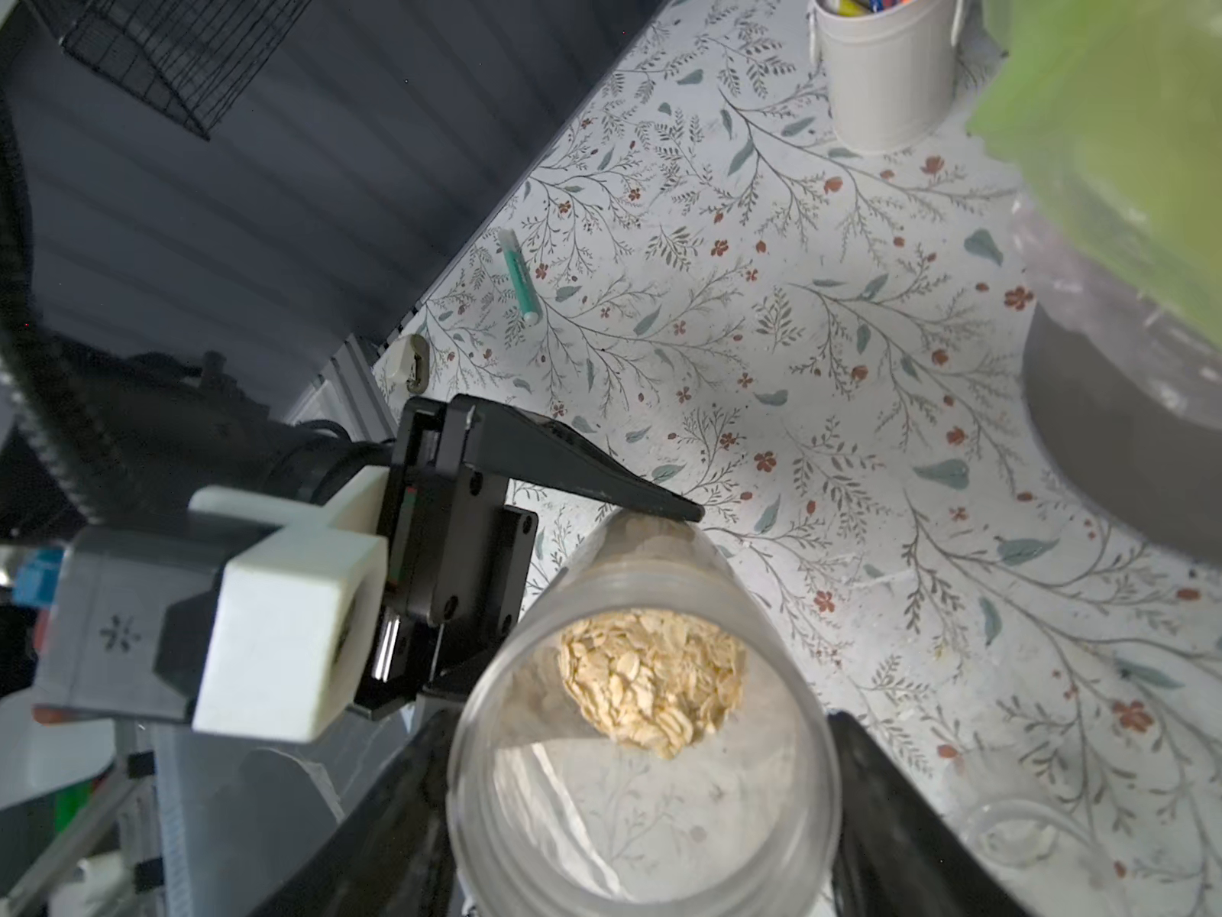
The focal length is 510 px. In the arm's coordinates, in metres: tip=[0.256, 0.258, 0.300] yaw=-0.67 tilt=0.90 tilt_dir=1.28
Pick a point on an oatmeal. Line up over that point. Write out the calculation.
Oatmeal: pixel (654, 685)
Going straight down, the gripper lands at: (727, 719)
Offset right in the image: about -0.018 m
Offset up in the image: about 0.007 m
Image right, in the arm's axes = (cos(yaw), sin(yaw)) = (cos(-0.67), sin(-0.67)) = (0.784, -0.621)
Image up, in the arm's axes = (-sin(yaw), cos(yaw)) = (0.621, 0.784)
Move = offset right * image right + offset up * image up = -0.018 * (0.784, -0.621) + 0.007 * (0.621, 0.784) = (-0.010, 0.017) m
Goal = tip + move = (0.256, 0.258) + (-0.010, 0.017) = (0.246, 0.275) m
Length of the move = sqrt((-0.010)^2 + 0.017^2) = 0.01972 m
Lined up already (within 0.02 m)? 0.01972 < 0.02, so yes
